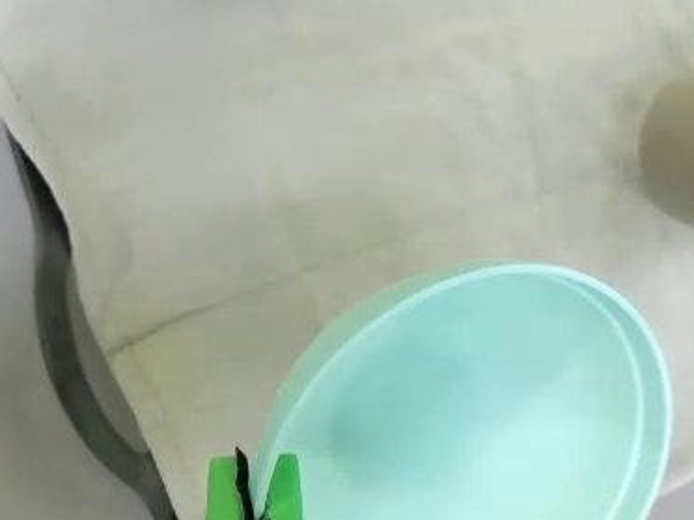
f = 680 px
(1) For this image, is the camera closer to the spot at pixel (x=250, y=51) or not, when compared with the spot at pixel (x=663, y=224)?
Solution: Yes
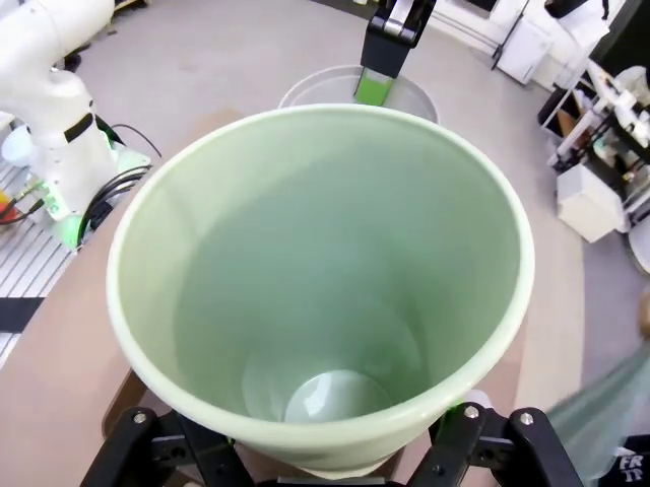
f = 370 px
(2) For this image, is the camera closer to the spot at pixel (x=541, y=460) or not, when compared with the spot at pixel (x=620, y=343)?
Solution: Yes
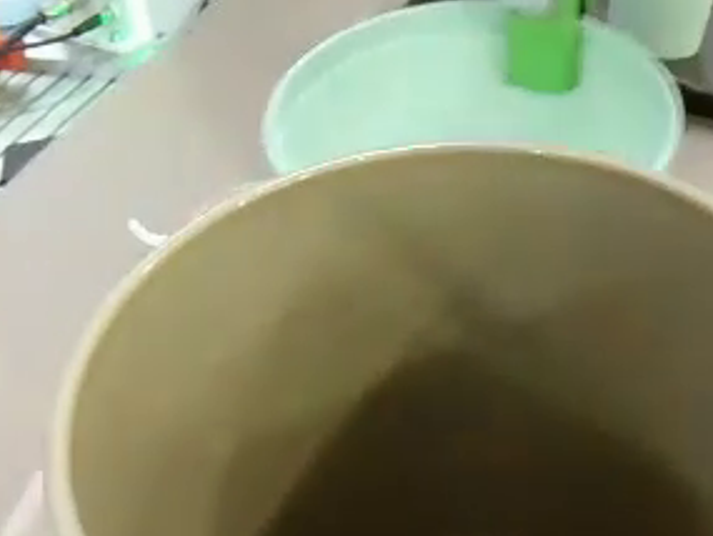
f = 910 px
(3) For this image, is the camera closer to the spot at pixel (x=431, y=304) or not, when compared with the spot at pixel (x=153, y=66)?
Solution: Yes
